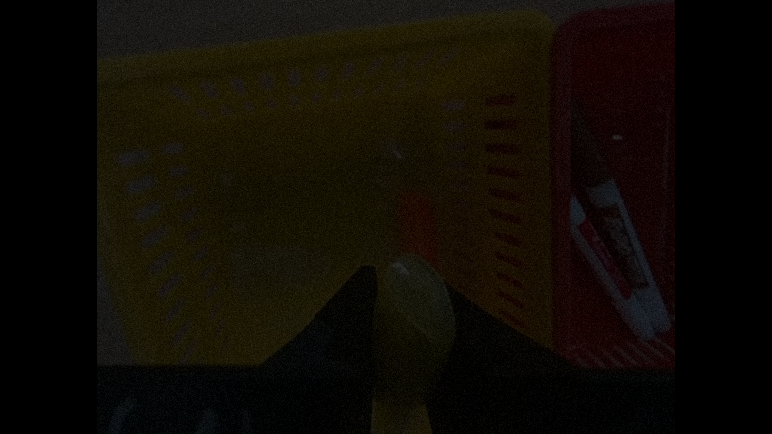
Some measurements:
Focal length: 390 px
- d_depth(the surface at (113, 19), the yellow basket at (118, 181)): 3.3cm
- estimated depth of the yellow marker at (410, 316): 7.2cm
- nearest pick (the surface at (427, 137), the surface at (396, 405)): the surface at (396, 405)
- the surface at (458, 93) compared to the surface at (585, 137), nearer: the surface at (458, 93)
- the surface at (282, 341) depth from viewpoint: 15.3cm
